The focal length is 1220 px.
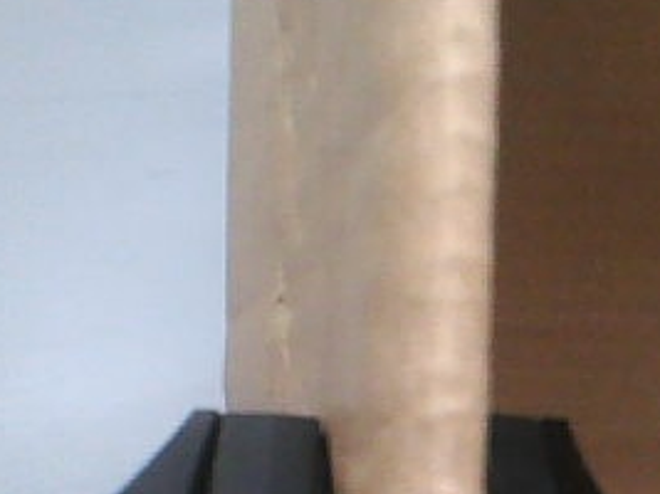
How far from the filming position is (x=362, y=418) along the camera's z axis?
99mm

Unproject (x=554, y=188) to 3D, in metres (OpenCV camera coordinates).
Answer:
(0.087, -0.022, 0.471)

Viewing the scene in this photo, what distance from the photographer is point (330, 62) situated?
0.12 meters

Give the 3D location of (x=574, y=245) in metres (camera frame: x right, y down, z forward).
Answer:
(0.094, 0.000, 0.467)

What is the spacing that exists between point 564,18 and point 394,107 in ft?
1.43

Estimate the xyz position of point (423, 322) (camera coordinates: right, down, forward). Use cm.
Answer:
(0.7, 0.5, 8.8)

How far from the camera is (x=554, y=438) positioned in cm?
10.5

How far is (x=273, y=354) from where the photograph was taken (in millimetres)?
153

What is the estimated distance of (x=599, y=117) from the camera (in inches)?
19.34

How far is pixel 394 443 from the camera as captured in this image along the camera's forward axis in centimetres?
9.1

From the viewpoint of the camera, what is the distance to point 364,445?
0.319 ft

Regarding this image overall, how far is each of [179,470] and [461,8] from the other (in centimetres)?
4.6

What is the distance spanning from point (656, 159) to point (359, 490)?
41.4 cm

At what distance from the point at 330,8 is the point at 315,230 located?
0.88 inches

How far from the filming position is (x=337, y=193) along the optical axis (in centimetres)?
11.4

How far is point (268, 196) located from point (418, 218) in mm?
78

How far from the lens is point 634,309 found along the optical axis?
0.47 m
